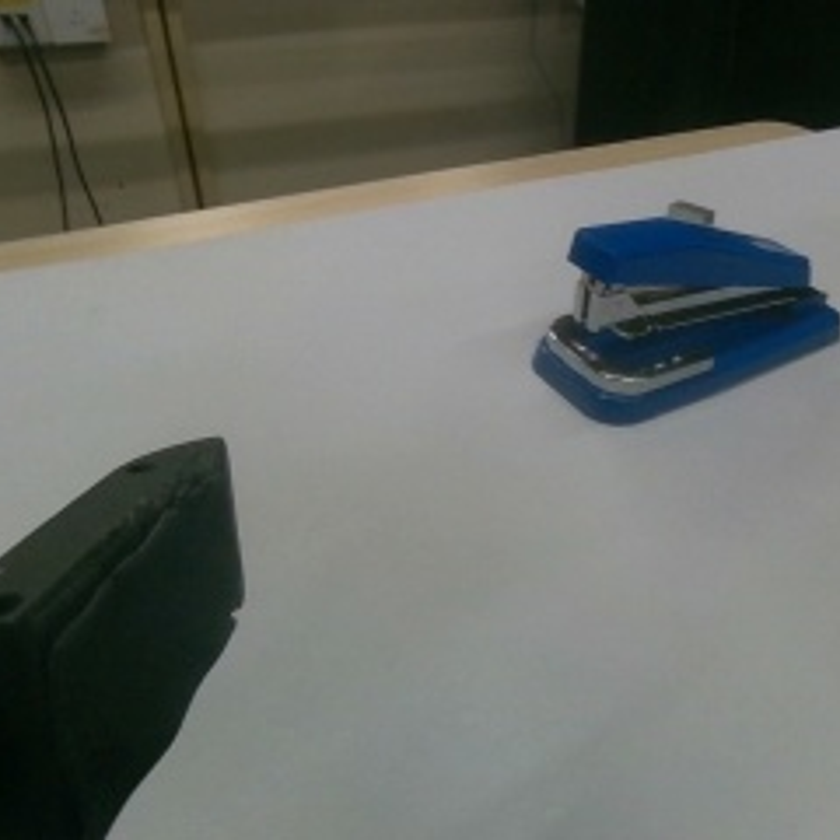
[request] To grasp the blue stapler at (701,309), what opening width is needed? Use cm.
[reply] 6.8 cm
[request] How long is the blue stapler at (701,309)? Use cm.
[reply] 11.5 cm
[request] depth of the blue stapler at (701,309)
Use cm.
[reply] 29.2 cm
